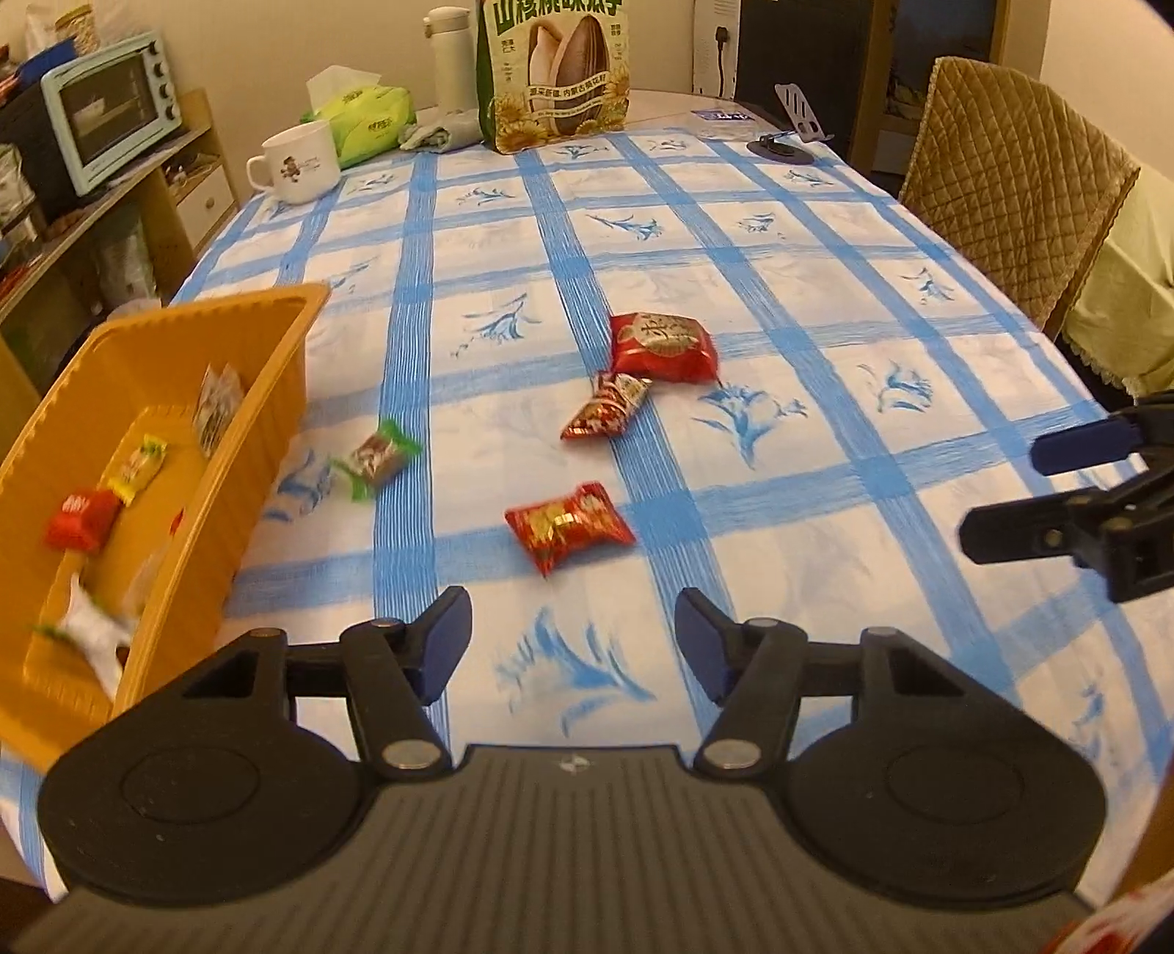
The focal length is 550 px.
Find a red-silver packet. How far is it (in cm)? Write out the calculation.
Position in the image: (608, 406)
Opposite edges: (589, 399), (627, 425)
Apparent size = sqrt((627 - 589)^2 + (425 - 399)^2) = 46 px
Physical size: about 2.3 cm
Distance from the camera = focal length * physical size / apparent size = 550 * 2.3 / 46 = 27.5 cm
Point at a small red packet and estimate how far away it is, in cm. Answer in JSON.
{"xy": [569, 525], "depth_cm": 22.4}
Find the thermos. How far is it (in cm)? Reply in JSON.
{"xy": [451, 48], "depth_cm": 61.7}
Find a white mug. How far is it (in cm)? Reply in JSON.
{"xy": [293, 161], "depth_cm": 47.8}
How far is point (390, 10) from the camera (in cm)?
87.3
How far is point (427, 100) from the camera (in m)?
1.074
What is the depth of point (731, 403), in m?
0.288
